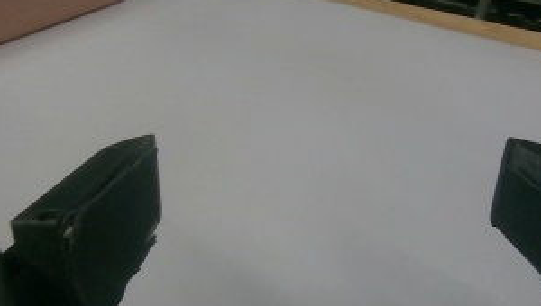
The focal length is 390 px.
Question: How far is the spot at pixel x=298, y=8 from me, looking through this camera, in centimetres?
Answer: 44.9

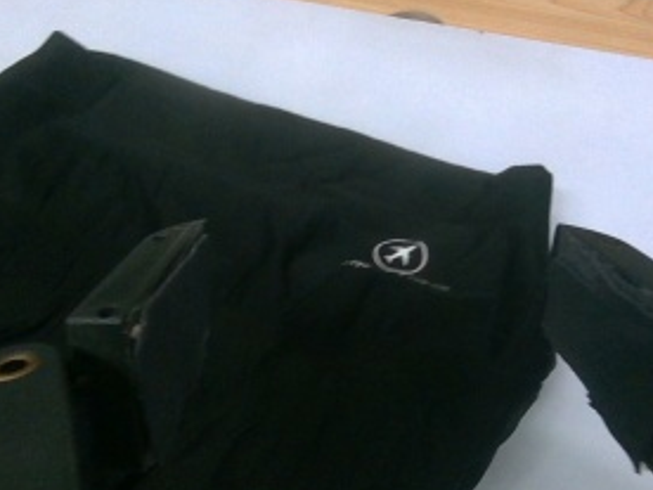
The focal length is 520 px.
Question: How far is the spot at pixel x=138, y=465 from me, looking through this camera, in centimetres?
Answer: 7.2

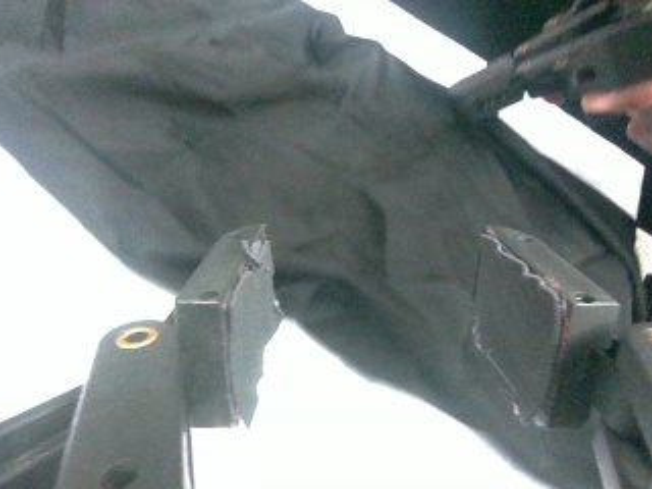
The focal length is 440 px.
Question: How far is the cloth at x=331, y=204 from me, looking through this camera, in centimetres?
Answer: 21.7

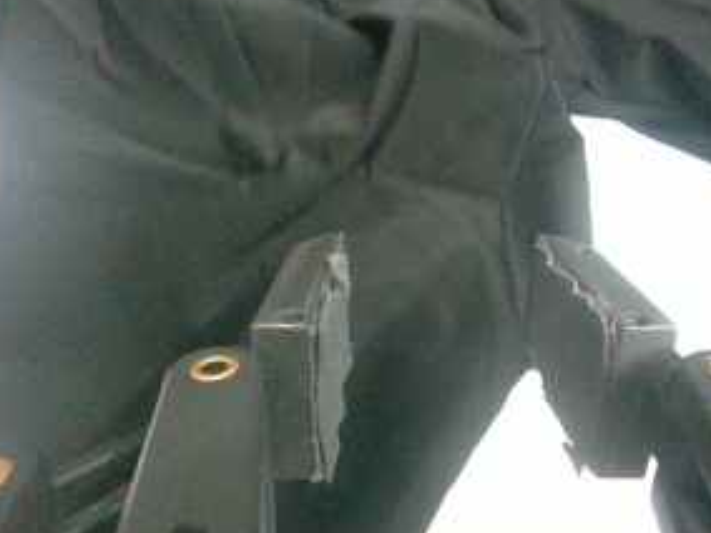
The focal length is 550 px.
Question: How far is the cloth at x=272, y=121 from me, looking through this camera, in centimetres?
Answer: 16.2

